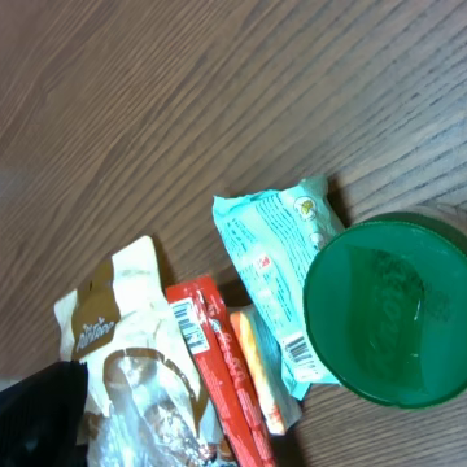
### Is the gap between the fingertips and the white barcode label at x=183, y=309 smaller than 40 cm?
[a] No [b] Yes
b

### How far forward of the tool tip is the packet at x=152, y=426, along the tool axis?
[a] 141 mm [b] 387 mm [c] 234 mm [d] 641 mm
a

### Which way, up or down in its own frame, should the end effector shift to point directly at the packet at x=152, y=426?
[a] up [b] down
b

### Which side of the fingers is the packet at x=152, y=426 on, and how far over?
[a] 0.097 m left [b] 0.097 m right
a

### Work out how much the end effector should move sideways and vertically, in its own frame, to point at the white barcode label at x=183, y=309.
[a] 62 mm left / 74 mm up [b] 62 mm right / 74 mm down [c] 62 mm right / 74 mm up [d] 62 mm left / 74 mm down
d

